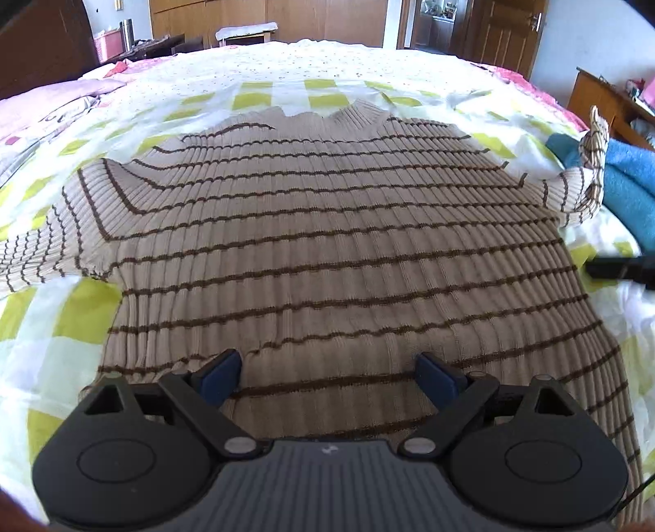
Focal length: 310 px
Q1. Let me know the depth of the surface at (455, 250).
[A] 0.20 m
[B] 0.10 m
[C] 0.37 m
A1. A

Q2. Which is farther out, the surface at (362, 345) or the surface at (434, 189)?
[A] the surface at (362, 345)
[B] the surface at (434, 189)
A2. B

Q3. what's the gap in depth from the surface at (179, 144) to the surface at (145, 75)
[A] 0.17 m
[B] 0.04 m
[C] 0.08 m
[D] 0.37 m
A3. D

